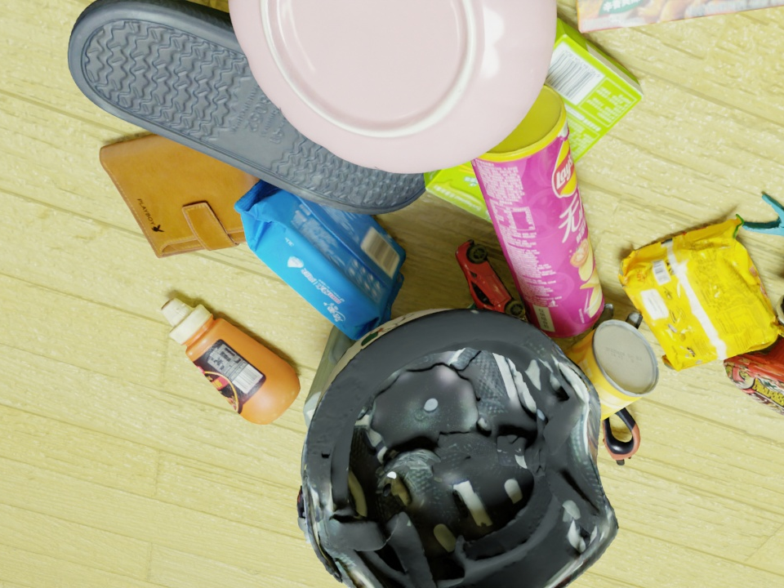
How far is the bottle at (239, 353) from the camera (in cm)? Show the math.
Edges: (170, 298), (284, 412)
Real size across the line of sight ≈ 15.5 cm
Apparent size = sqrt((284 - 170)^2 + (412 - 298)^2) = 161 px
Focal length ≈ 750 px
Depth = focal length * real size / apparent size = 750 * 15.5 / 161 = 72.2 cm
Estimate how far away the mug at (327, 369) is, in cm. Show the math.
Edges: (351, 338), (304, 422)
Real size across the line of sight ≈ 8.7 cm
Apparent size = sqrt((351 - 304)^2 + (422 - 338)^2) = 96 px
Depth = focal length * real size / apparent size = 750 * 8.7 / 96 = 68.0 cm
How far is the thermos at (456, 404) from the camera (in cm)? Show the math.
Edges: (458, 309), (458, 499)
Real size across the line of sight ≈ 18.2 cm
Apparent size = 499 - 309 = 190 px
Depth = focal length * real size / apparent size = 750 * 18.2 / 190 = 71.8 cm
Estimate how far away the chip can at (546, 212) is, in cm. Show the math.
Edges: (541, 89), (590, 328)
Real size across the line of sight ≈ 18.3 cm
Apparent size = sqrt((590 - 541)^2 + (328 - 89)^2) = 244 px
Depth = focal length * real size / apparent size = 750 * 18.3 / 244 = 56.2 cm
